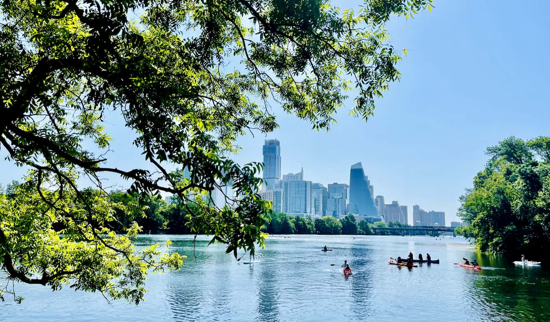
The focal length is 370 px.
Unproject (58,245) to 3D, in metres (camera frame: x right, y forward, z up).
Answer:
(-4.40, 7.61, -1.73)

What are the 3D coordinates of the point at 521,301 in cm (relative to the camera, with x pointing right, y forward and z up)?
(1403, 2134, -797)

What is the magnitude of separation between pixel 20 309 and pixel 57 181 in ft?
51.0

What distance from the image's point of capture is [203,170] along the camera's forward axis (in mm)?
4012

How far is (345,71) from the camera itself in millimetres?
6164

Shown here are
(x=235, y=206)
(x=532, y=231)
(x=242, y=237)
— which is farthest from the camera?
(x=532, y=231)

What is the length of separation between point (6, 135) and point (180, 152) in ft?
8.29

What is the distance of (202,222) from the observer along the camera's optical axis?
4.21 m

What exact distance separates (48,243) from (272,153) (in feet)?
148

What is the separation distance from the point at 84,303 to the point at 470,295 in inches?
895

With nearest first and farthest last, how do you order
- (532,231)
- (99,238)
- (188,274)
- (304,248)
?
(99,238) → (188,274) → (532,231) → (304,248)

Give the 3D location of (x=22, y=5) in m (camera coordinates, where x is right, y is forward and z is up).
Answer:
(-4.56, 6.77, 2.81)

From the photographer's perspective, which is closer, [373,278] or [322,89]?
[322,89]

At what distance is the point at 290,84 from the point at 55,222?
5660mm

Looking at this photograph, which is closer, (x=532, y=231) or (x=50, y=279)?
(x=50, y=279)

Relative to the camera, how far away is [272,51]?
6.68 meters

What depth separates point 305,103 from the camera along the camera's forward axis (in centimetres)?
701

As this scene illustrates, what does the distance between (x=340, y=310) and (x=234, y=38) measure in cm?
1658

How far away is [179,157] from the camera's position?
406 centimetres

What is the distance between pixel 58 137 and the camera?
17.5ft

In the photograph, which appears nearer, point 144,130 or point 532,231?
point 144,130

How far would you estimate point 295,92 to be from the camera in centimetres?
713

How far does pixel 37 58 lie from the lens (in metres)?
5.78
